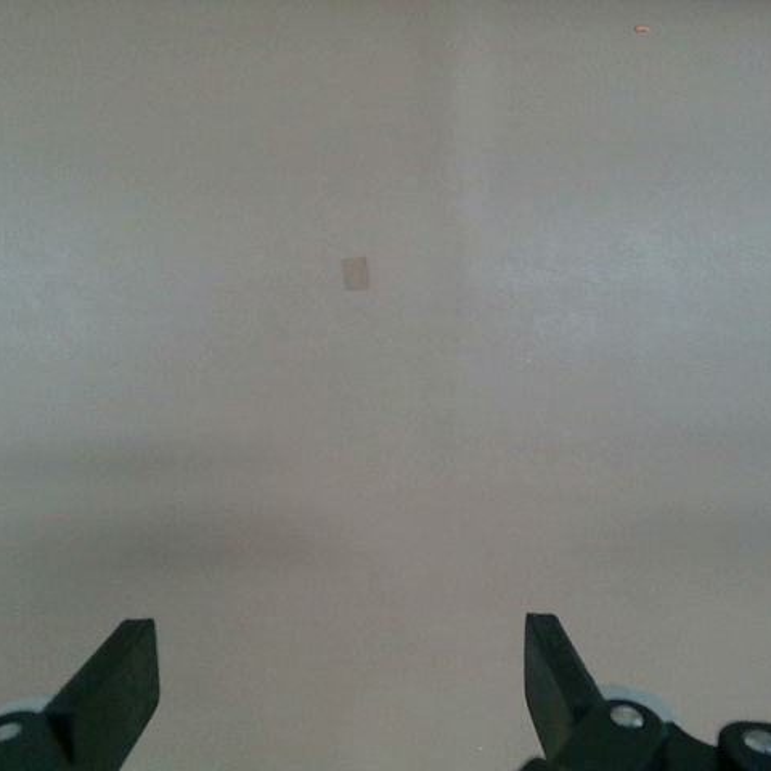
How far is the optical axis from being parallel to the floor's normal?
4°
